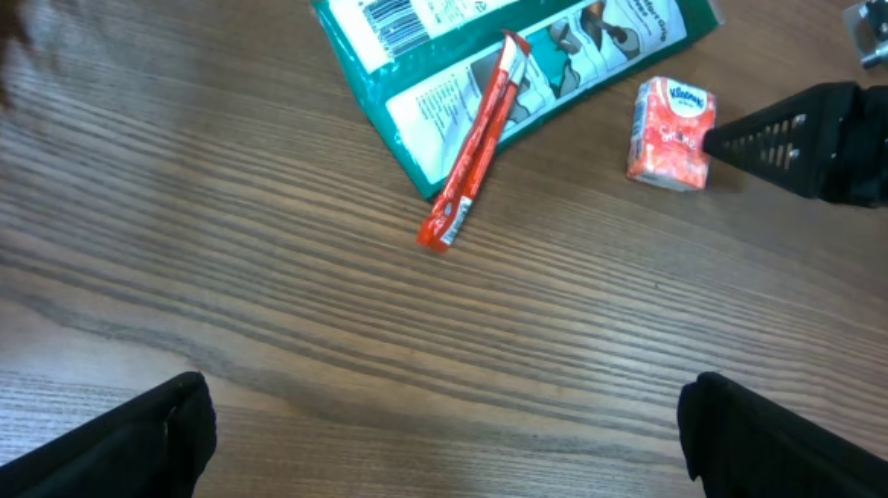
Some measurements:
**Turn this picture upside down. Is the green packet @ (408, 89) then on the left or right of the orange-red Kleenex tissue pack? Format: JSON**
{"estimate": "right"}

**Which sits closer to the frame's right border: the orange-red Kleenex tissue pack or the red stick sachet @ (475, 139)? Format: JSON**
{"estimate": "the orange-red Kleenex tissue pack"}

